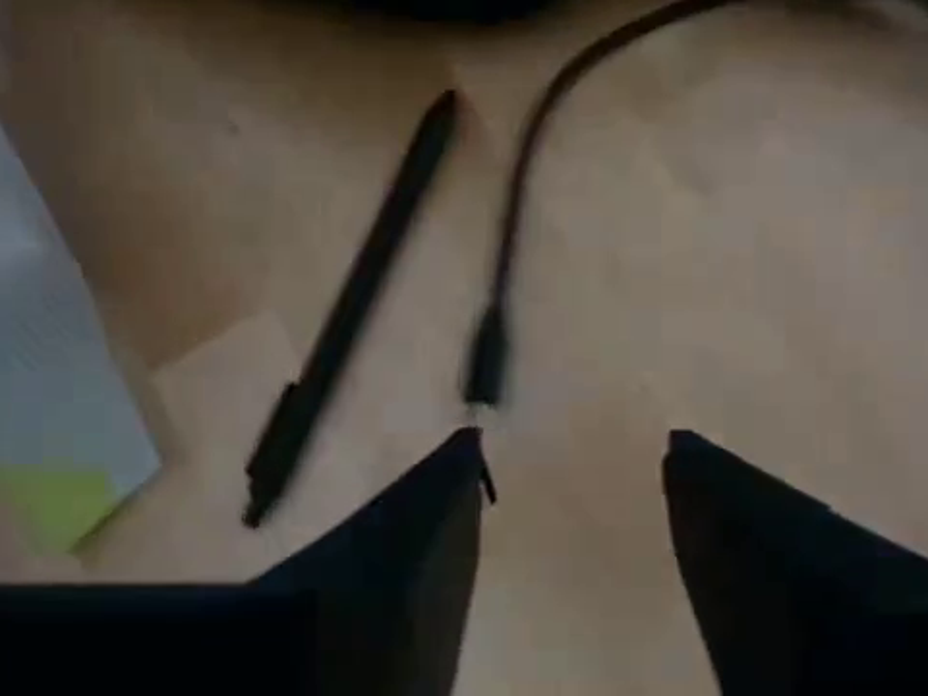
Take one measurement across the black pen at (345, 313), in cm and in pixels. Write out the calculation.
True size ≈ 15.0 cm
Edges: (246, 522), (451, 91)
Apparent size = √((451 - 246)² + (522 - 91)²) = 477 px
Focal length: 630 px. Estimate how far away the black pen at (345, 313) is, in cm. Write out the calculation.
Depth = focal length · true size / apparent size = 630 · 15.0 / 477 = 19.8 cm
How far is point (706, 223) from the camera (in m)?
0.194
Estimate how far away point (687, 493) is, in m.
0.093
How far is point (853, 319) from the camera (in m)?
0.187
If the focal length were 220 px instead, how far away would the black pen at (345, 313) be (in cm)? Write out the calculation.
Depth = focal length · true size / apparent size = 220 · 15.0 / 477 = 6.9 cm
